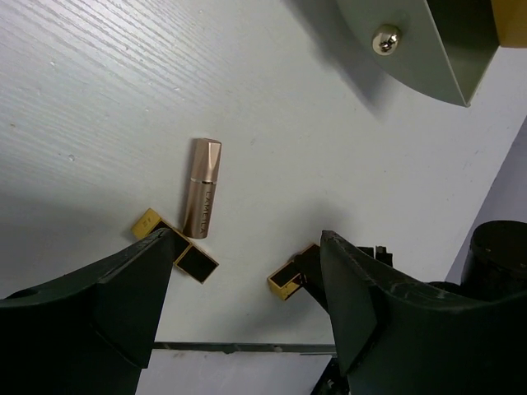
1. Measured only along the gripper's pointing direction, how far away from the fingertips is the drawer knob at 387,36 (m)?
About 0.179m.
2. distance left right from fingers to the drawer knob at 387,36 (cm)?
10.7cm to the right.
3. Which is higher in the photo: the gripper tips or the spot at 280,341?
The gripper tips.
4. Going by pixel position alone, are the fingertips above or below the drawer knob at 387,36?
Below.
